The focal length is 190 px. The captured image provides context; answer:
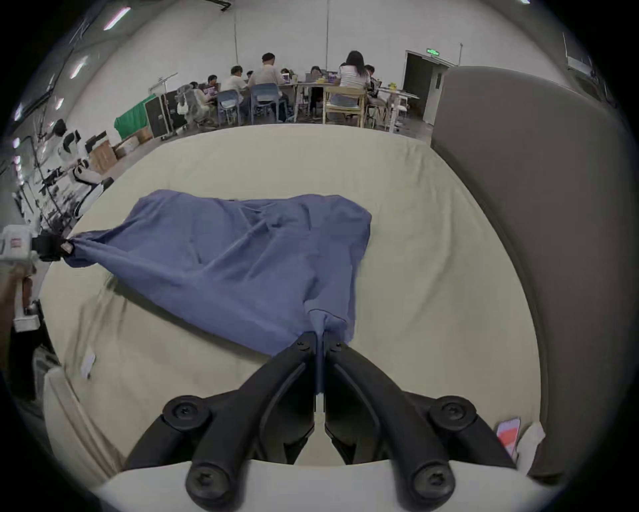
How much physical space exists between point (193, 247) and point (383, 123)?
4.02m

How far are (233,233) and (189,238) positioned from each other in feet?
0.30

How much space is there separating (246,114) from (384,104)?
8.247ft

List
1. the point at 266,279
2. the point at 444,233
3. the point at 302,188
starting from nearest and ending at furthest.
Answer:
the point at 266,279, the point at 444,233, the point at 302,188

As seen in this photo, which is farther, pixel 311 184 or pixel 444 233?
pixel 311 184

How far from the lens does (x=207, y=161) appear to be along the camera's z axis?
0.61 metres

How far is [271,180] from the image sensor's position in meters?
0.49

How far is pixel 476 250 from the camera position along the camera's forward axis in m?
0.35

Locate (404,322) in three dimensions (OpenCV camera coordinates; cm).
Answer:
(12.8, 9.9, 25.5)

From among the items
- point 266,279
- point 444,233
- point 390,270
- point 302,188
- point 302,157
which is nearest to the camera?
point 266,279

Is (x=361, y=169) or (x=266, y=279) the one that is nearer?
(x=266, y=279)

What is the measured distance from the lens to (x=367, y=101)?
2.42 meters

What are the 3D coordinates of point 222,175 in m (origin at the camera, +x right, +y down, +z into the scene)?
(-0.312, -0.261, 0.522)

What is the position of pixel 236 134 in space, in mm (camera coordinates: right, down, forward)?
(-452, -665, 836)

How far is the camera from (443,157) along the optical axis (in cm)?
71.2

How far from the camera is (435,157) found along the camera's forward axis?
70.2cm

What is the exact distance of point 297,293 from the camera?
0.24 metres

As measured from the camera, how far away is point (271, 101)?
220.1 cm

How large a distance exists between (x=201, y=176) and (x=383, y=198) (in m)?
0.58

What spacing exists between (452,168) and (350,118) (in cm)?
325.5

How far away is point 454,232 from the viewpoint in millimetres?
379

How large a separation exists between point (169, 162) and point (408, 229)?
3.464ft

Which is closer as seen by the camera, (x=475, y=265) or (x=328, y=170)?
(x=475, y=265)
